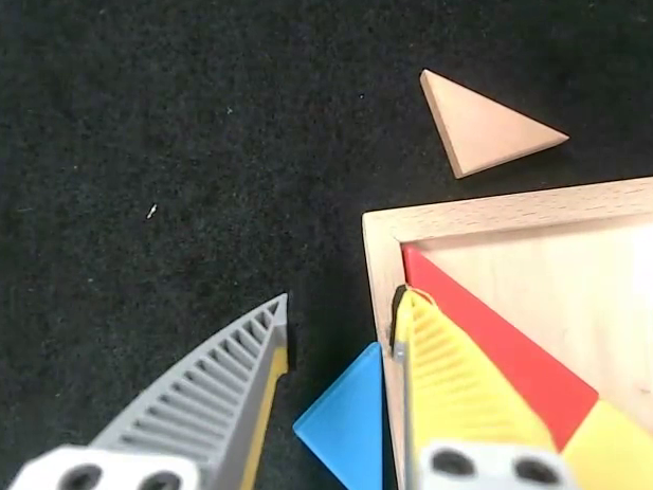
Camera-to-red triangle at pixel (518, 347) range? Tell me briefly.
It's roughly 5.4 in from the lens.
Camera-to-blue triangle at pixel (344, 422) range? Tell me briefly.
It's roughly 5.3 in from the lens.
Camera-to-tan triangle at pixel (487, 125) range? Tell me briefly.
It's roughly 5.8 in from the lens.
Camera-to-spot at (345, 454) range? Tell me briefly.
It's roughly 5.2 in from the lens.
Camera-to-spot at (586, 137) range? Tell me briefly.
It's roughly 6.1 in from the lens.
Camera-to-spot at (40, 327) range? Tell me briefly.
It's roughly 5.7 in from the lens.
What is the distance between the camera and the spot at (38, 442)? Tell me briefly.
It's 5.5 in away.
